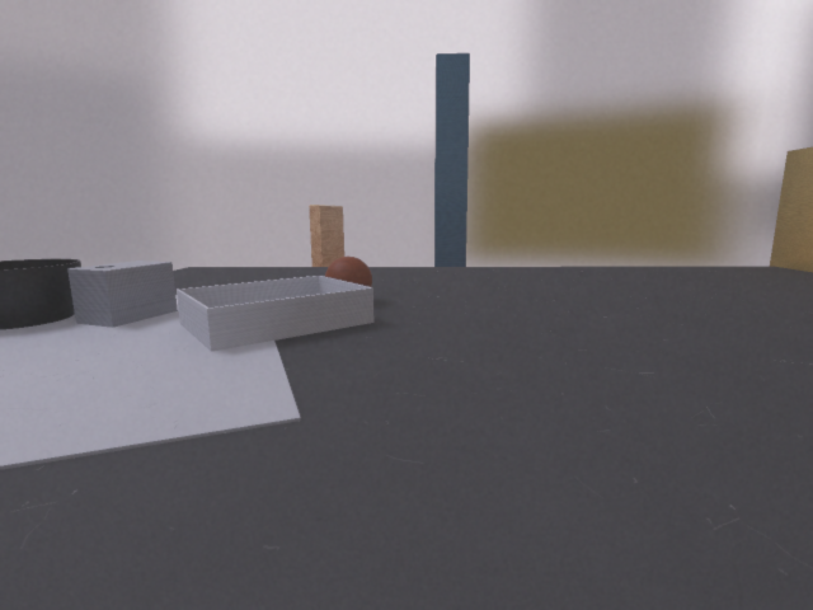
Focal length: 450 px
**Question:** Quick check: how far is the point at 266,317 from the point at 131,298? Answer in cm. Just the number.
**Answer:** 17.2

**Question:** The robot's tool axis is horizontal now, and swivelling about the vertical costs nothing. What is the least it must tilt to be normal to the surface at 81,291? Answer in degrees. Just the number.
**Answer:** 0

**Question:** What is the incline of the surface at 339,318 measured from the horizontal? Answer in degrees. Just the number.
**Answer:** 90

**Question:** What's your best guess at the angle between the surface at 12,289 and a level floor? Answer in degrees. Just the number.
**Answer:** 82

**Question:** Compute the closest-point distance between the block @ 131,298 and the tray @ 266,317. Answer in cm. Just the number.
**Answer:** 5.1

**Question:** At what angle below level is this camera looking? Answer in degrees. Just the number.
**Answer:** 12

